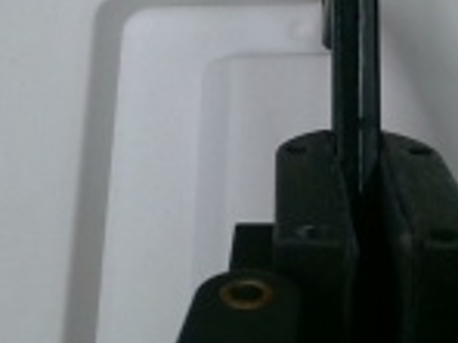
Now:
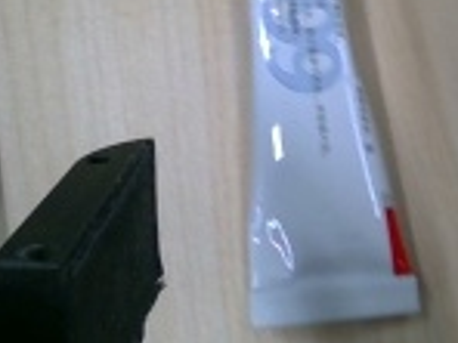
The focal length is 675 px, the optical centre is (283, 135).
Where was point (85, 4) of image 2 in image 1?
out of view
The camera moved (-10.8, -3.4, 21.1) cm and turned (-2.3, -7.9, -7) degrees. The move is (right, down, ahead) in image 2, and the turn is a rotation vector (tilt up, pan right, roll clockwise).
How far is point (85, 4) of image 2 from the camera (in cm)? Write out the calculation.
Match in image 1: out of view, so can't triangulate
Depth by eye: about 17.0 cm
